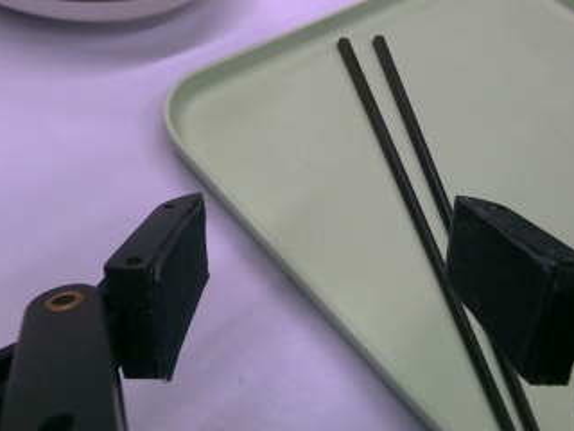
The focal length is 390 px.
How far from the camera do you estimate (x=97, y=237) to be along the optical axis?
0.16 metres

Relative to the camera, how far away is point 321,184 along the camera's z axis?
18.5cm

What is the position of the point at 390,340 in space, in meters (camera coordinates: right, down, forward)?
(0.041, 0.050, 0.155)

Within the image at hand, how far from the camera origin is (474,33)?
290 millimetres

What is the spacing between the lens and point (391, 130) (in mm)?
216

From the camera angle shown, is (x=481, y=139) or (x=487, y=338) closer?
(x=487, y=338)

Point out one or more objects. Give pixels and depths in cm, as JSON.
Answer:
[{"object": "pale cloth", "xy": [15, 162], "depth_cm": 16.6}]

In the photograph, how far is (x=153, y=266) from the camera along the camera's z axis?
71 millimetres

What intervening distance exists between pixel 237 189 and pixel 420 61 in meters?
0.16

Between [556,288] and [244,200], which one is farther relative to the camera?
[244,200]

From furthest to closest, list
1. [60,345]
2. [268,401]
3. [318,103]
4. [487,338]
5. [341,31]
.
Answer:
[341,31] → [318,103] → [487,338] → [268,401] → [60,345]

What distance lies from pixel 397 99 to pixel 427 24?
9.5cm

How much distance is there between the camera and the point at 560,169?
0.23 metres

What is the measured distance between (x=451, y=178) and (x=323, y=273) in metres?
0.10

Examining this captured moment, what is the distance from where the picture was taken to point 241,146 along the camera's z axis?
7.32 inches

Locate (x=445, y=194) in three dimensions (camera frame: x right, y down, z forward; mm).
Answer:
(81, -11, 198)

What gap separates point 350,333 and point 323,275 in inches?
1.01

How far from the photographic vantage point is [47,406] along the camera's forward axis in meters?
0.05
